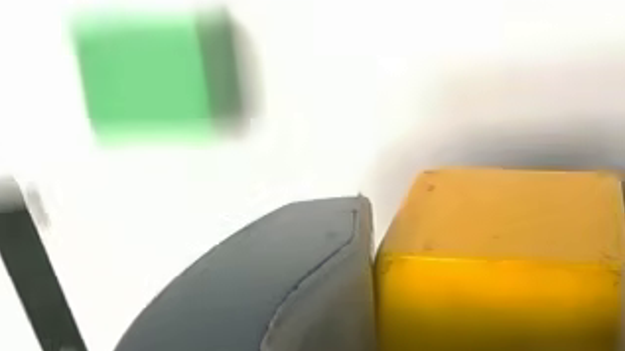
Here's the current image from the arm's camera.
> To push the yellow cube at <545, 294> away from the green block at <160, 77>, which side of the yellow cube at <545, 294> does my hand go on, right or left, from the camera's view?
left
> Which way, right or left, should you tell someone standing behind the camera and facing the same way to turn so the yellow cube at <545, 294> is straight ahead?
right
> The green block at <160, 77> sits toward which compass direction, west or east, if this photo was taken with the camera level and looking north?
west
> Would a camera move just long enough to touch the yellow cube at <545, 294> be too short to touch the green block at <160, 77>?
yes
